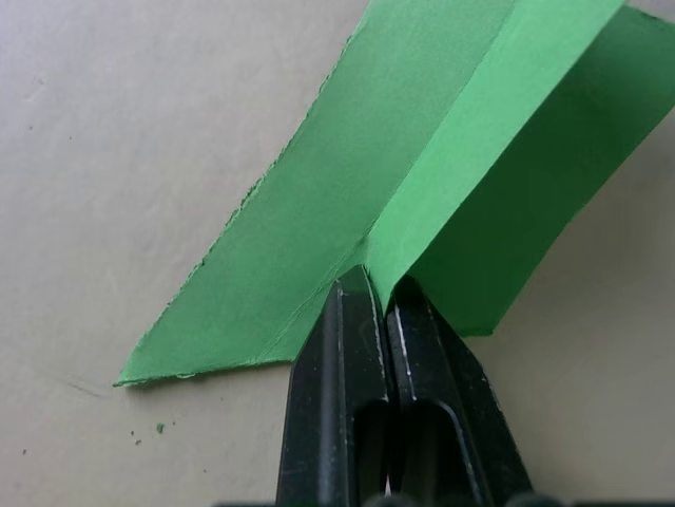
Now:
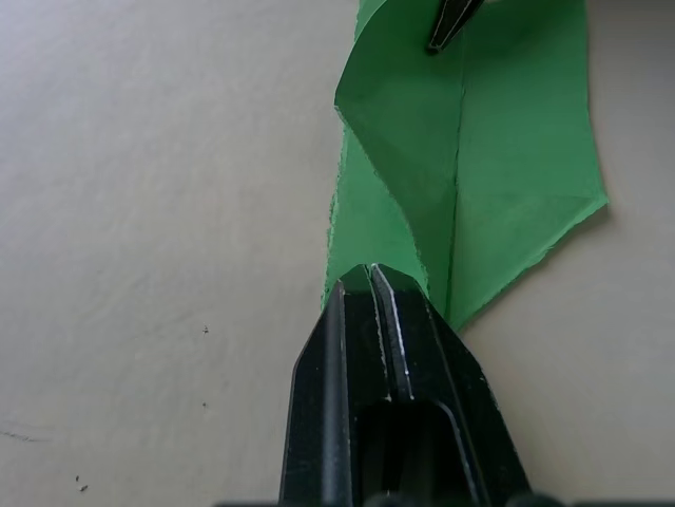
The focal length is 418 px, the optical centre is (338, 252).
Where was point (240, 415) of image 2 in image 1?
[270, 402]
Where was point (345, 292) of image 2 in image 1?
on the gripper
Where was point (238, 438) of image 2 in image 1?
[267, 422]
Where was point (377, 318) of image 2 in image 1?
on the gripper
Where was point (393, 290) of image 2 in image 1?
on the gripper
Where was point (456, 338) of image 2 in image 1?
on the gripper
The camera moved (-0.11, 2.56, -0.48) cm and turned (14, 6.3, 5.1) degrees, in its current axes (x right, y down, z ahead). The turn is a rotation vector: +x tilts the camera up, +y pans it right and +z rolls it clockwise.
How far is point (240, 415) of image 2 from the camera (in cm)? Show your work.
Match in image 1: (270, 402)
Lens distortion: small
Corrected for the turn = (270, 402) rotated by (-14, -6.3, -5.1) degrees = (230, 546)
Disparity in y = 546 - 415 = 131 px
Pixels from centre = 546 - 252 = 294 px
Depth = (focal length * move down - pixels from centre * move ahead) / disparity = (418 * 2.56 - 294 * (-0.48)) / 131 = (1070.08 - (-141.12)) / 131 = 1211.2 / 131 = 9.2 cm
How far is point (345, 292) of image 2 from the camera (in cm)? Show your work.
Match in image 1: it moves with the camera, so can't triangulate
Estimated depth ≈ 8.2 cm
